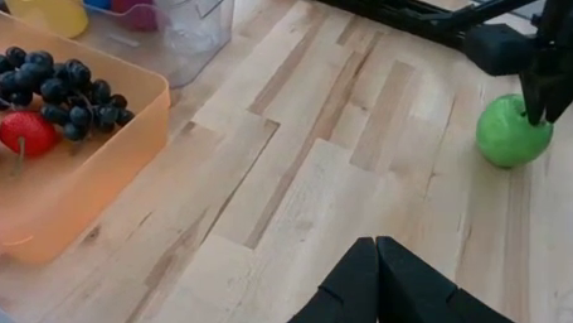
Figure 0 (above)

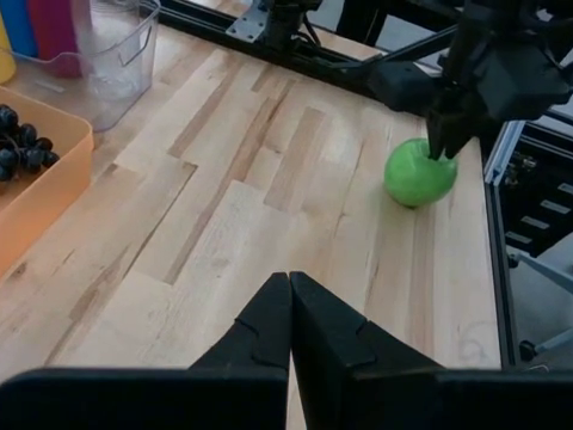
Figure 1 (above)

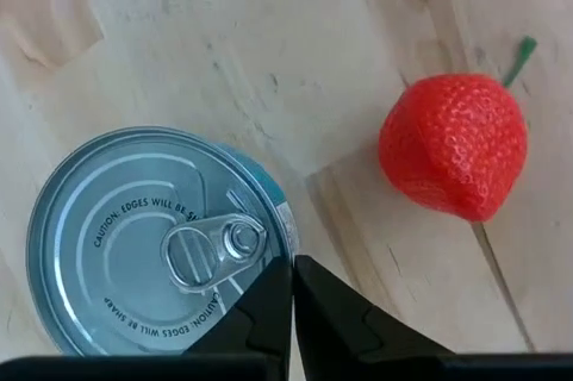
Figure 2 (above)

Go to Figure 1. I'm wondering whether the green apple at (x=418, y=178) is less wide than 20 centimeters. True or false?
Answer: True.
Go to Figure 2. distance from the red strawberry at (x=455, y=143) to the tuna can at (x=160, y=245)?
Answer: 8.4 centimeters.
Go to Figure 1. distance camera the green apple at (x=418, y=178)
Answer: 43.5 centimeters.
